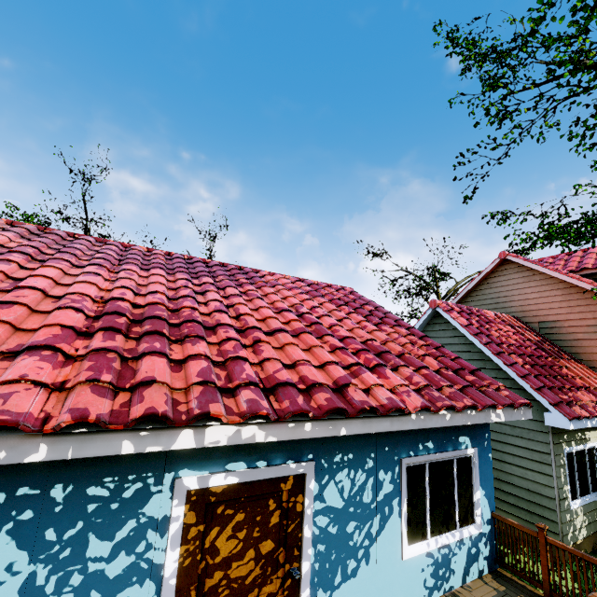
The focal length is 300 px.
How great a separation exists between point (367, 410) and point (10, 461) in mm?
3353

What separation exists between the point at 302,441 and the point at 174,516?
1.65 metres

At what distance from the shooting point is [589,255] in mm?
11844

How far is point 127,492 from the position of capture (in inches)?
119

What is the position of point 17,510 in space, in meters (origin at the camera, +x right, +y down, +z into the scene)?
(-2.47, 1.86, 2.62)

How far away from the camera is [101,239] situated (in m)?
7.40

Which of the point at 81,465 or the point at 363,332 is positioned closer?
the point at 81,465

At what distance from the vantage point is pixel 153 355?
343 centimetres

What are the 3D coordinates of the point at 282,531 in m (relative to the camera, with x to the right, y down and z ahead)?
(-0.20, 2.91, 3.73)

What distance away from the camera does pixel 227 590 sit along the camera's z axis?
3350 mm

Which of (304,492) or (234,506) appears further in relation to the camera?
(304,492)

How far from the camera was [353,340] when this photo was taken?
19.1 ft

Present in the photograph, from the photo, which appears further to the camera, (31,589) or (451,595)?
(451,595)

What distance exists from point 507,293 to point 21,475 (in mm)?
16169

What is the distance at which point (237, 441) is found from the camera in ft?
9.82

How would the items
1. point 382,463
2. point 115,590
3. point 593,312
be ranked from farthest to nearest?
point 593,312 → point 382,463 → point 115,590

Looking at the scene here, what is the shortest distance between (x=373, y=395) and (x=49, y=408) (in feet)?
11.9

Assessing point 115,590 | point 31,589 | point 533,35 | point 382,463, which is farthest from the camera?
point 533,35

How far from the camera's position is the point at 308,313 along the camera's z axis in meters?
6.49

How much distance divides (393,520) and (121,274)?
19.9ft

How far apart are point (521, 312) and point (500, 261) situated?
2526 mm

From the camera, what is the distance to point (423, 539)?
4777mm

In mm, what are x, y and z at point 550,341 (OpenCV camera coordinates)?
(9800, 1685, 11594)
